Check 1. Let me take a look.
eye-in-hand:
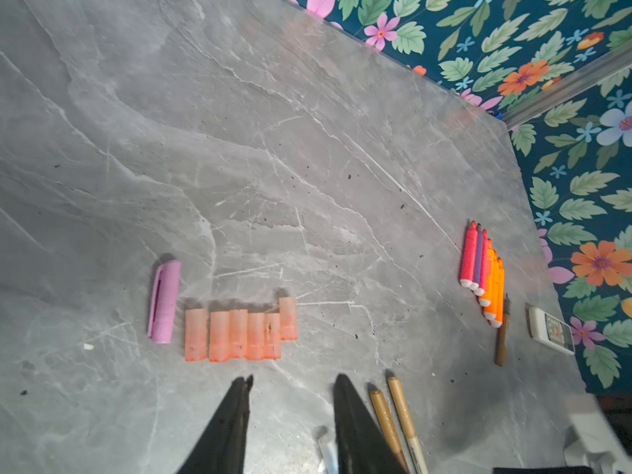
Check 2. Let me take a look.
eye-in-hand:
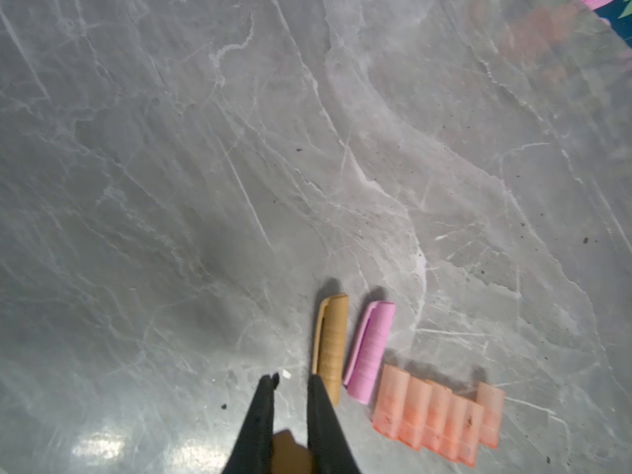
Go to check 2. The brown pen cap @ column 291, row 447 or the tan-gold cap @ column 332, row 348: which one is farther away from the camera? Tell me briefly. The tan-gold cap, it's more distant.
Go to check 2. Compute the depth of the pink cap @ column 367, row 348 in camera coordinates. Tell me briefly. I'd say 6.3 in.
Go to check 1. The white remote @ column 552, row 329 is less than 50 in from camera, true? yes
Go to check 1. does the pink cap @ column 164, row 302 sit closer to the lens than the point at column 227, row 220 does yes
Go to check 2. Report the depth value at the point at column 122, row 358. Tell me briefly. It's roughly 4.7 in from the lens.
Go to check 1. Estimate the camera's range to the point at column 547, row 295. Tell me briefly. 23.2 in or so.
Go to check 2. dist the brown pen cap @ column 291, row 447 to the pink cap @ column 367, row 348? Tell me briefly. Approximately 3.8 in.
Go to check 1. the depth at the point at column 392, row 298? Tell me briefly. Maybe 13.2 in.
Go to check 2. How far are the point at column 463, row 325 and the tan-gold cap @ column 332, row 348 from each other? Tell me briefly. Somewhere around 4.4 in.
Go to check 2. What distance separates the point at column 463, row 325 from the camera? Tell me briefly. About 8.0 in.
